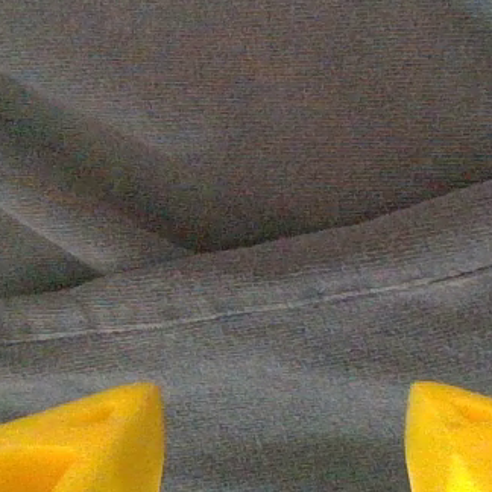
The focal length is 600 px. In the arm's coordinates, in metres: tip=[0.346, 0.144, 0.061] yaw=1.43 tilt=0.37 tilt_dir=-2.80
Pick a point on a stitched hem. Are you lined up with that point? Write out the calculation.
Stitched hem: at (398, 283)
Going straight down, the gripper lands at: (319, 315)
Gap right in the picture ≈ 0.018 m
Gap up in the picture ≈ 0.009 m
Picture right, in the arm's axes = (cos(yaw), sin(yaw)) = (cos(1.43), sin(1.43)) = (0.140, 0.990)
Picture up, in the arm's axes = (-sin(yaw), cos(yaw)) = (-0.990, 0.140)
Move = gap right · picture right + gap up · picture up = 0.018 · (0.140, 0.990) + 0.009 · (-0.990, 0.140) = (-0.006, 0.019) m
Goal = tip + move = (0.346, 0.144) + (-0.006, 0.019) = (0.340, 0.163) m
Distance to move = √((-0.006)² + 0.019²) = 0.01992 m
Lined up (within 0.02 m)? 0.01992 < 0.02, so yes
